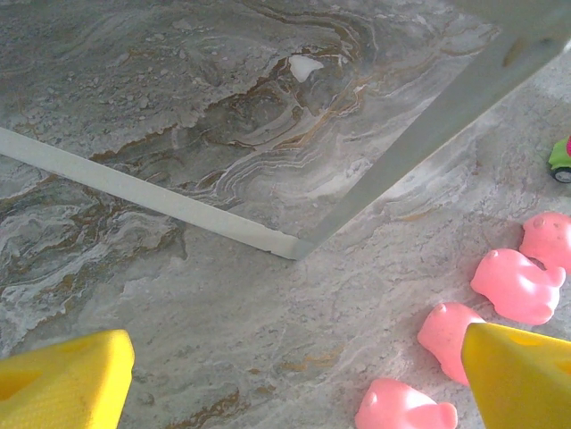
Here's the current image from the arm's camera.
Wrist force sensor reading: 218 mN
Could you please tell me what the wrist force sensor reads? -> 218 mN
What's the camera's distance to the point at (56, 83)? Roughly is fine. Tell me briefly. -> Roughly 7 inches from the viewpoint.
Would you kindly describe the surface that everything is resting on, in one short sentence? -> It is a grey, marble-patterned surface with brown and white veins.
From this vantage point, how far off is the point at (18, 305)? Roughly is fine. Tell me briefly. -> Close to 6 inches.
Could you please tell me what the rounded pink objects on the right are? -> Toy pigs
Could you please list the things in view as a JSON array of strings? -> ["pink toy pigs", "white bars meeting at a corner", "green object with a black wheel", "small white fragment", "yellow gripper fingers"]
